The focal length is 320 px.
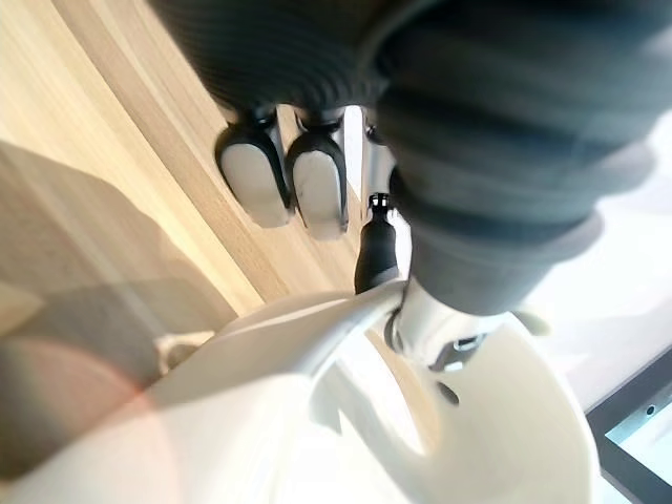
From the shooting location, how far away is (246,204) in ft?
0.303

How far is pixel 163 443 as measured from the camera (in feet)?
0.257

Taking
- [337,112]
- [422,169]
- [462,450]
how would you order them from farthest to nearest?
[462,450], [337,112], [422,169]

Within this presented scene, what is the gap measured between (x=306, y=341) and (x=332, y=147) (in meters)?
0.052

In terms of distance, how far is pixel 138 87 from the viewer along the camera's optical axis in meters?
0.102

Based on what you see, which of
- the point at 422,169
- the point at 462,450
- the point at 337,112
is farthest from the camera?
the point at 462,450

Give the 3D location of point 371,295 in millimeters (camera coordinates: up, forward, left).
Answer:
(-10, 87, -7)

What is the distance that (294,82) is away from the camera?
0.065m

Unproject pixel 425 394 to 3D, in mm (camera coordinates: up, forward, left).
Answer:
(-69, 164, -42)

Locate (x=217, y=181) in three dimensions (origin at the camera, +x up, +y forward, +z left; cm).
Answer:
(2.9, 11.7, 4.7)

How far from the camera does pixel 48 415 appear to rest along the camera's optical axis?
0.283ft

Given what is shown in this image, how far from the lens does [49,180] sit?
0.291 ft

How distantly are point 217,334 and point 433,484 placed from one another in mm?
119

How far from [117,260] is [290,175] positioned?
0.060 m

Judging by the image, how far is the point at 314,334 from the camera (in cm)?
8.4

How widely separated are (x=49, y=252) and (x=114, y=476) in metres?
0.062

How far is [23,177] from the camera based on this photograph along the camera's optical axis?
8.6 cm

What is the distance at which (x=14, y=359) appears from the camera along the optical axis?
8.3 centimetres

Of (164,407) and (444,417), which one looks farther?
(444,417)

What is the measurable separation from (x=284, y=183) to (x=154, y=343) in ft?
0.216

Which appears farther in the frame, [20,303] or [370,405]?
[370,405]

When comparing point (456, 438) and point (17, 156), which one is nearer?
point (17, 156)

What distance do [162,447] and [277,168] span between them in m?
0.076
